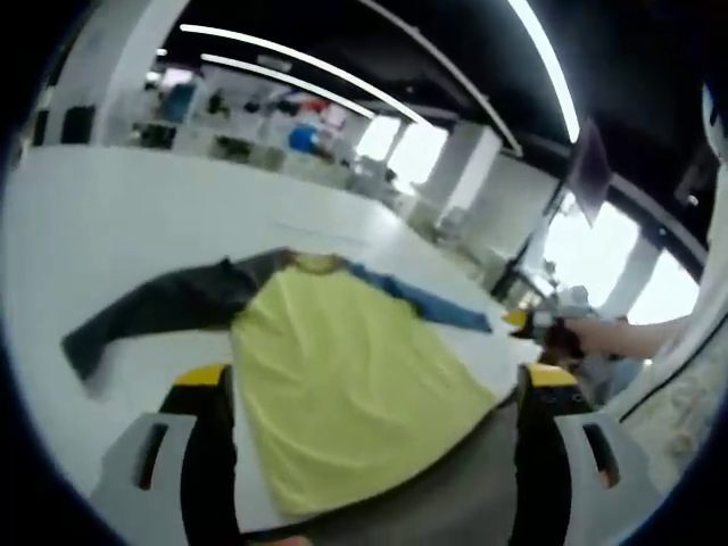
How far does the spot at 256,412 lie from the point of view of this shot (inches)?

I'd estimate 7.3 in.

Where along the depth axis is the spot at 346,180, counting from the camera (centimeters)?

I'd estimate 262.6 cm.

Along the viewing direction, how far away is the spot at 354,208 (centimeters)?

103.2 cm from the camera.

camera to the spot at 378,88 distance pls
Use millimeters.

Its depth is about 4634 mm.

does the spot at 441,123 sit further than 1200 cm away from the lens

nope

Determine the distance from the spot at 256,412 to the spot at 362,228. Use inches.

Looks like 28.2 in.

